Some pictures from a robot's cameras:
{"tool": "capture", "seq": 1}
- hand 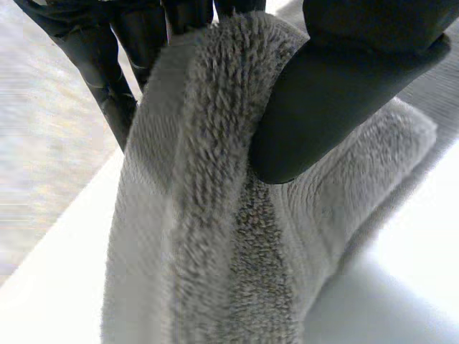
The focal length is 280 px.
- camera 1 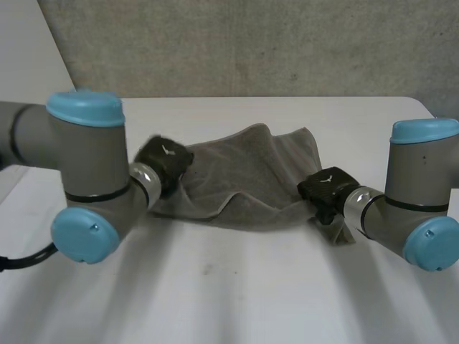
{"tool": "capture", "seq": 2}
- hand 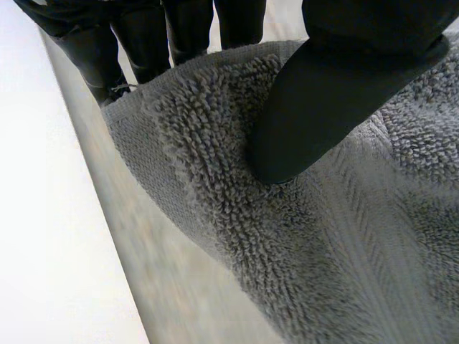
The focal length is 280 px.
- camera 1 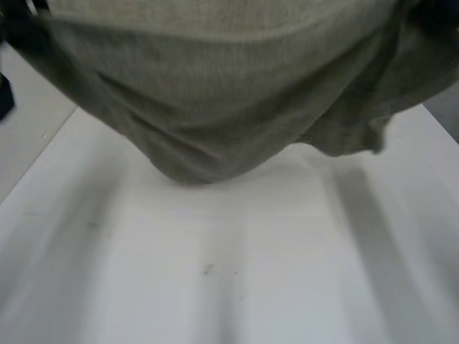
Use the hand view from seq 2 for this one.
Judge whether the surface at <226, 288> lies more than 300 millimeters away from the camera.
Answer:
Yes
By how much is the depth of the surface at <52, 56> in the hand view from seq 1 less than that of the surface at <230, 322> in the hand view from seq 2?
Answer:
144 millimeters
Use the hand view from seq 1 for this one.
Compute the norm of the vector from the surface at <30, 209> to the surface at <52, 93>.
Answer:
232 millimeters
